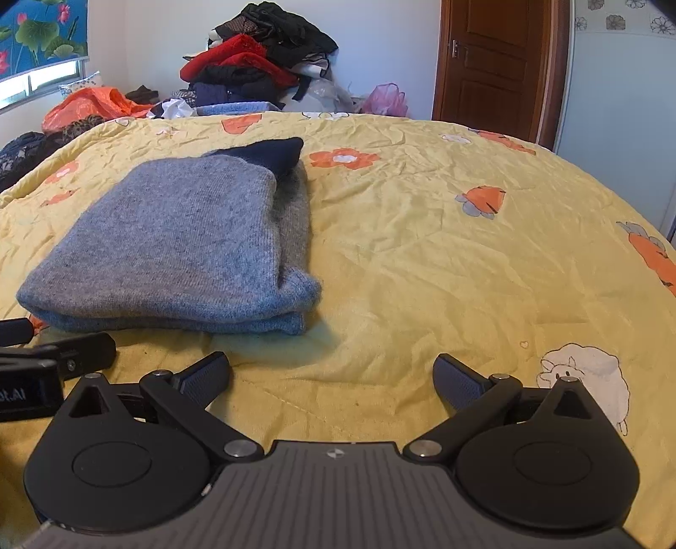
Input: From where this photo was taken, how far away is the spot at [183, 221] (cm)? Format: JSON
Output: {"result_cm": 19.1}
Input: From where the camera stands, is the spot at [382, 179] or the spot at [194, 95] closer? Format: JSON
Output: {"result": "spot at [382, 179]"}
Input: Need depth of the spot at [481, 75] from the camera. In cm, please. Format: JSON
Output: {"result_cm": 177.9}
Input: Tell me the distance between the spot at [382, 179] and the spot at [194, 95]. In cm, please. Format: JSON
Output: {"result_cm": 167.1}
Input: What's the distance from my viewpoint to the spot at [407, 325] (cm)? Format: JSON
Output: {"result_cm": 16.9}
